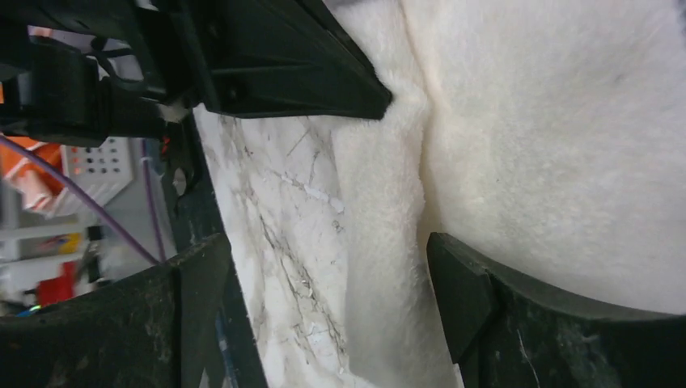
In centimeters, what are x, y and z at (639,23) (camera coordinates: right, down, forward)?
(9.7, -5.7, 11.4)

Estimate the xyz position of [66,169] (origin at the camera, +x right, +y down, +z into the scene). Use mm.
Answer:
(-384, -37, 477)

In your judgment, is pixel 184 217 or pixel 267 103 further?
pixel 184 217

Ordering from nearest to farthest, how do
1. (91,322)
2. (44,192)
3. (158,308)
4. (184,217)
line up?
(91,322), (158,308), (184,217), (44,192)

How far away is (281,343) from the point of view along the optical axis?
27.9cm

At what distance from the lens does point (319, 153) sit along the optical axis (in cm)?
23.0

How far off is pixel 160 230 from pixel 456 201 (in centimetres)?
42.2

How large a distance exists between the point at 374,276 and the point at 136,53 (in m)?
0.13

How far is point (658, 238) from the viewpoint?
0.378 feet

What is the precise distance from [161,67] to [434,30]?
0.395ft

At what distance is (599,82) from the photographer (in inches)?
4.84

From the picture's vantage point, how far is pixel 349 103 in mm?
159

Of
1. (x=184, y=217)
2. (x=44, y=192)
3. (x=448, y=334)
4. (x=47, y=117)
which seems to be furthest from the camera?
(x=44, y=192)

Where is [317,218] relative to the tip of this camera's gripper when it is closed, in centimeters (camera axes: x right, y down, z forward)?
(-1.2, -0.3, 8.8)

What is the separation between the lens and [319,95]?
0.16 meters

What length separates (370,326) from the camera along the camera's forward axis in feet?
0.47

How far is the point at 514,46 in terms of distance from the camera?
0.14m

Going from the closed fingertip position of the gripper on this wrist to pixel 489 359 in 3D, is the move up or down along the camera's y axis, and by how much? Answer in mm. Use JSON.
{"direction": "down", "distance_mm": 24}

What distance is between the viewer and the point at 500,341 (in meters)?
0.08

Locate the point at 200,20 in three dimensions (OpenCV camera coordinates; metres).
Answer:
(-0.058, -0.070, 0.139)

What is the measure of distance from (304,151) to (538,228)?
0.15 metres

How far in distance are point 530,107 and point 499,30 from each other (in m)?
0.04

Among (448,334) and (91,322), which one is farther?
(448,334)

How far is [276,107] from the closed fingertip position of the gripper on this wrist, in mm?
69

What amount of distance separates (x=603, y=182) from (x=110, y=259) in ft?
2.69

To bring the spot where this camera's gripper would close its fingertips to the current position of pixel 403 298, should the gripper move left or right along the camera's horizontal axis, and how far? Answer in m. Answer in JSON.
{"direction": "right", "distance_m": 0.029}

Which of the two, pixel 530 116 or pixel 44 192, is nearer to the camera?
pixel 530 116
